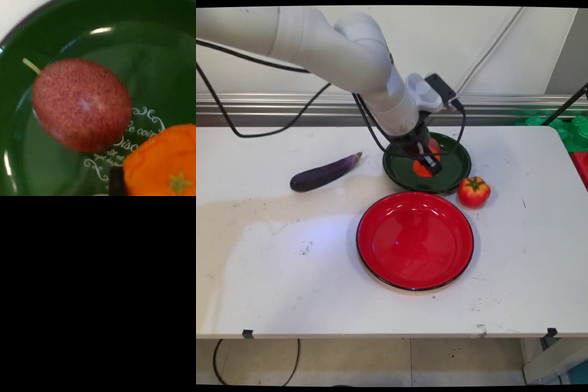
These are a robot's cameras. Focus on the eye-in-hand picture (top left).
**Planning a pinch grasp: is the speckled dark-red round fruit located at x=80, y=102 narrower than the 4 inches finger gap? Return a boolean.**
True

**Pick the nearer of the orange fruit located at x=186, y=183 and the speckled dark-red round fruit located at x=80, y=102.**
The orange fruit

